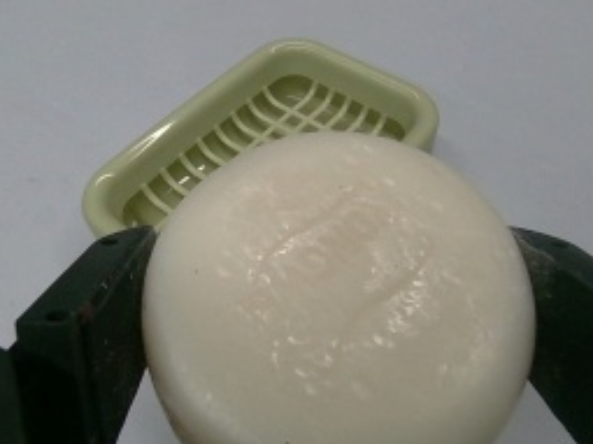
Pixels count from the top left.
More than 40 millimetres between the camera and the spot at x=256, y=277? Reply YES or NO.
YES
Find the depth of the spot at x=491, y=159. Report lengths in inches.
Estimated at 8.5 inches.
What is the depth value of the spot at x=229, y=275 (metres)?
Around 0.077 metres.
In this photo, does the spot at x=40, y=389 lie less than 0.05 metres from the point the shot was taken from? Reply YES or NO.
NO
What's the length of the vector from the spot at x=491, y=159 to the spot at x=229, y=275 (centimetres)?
~17.1 centimetres
